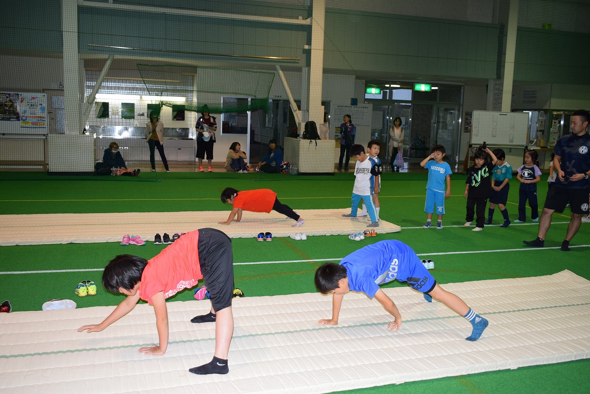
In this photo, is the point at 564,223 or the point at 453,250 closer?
the point at 453,250

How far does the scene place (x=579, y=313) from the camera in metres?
4.63

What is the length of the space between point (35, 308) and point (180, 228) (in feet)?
9.61

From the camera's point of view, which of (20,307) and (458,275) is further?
(458,275)

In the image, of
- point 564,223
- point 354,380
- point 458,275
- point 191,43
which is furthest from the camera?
point 191,43

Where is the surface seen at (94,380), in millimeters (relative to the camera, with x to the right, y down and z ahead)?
(-1331, 1218, 3189)

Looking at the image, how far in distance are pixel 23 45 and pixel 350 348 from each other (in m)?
13.9

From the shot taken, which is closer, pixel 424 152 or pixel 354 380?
pixel 354 380

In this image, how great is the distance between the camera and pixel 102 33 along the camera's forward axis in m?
13.8

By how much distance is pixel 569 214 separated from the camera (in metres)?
10.0

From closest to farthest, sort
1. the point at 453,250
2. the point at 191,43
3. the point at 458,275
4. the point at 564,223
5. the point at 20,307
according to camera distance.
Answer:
the point at 20,307 → the point at 458,275 → the point at 453,250 → the point at 564,223 → the point at 191,43

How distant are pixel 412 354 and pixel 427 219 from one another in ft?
18.2

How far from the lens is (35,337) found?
3740 mm

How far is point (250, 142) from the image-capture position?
2353cm

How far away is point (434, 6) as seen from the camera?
18.4 metres

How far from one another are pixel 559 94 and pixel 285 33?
1106 centimetres

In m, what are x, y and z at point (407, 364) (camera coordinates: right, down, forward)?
(0.82, 1.23, 3.53)

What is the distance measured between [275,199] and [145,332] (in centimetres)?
387

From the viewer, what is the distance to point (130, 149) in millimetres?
17656

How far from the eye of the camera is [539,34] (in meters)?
17.7

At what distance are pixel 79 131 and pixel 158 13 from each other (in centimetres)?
416

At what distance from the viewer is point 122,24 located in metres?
14.0

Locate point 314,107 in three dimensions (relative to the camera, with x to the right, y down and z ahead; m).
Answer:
(0.64, -2.92, 15.77)
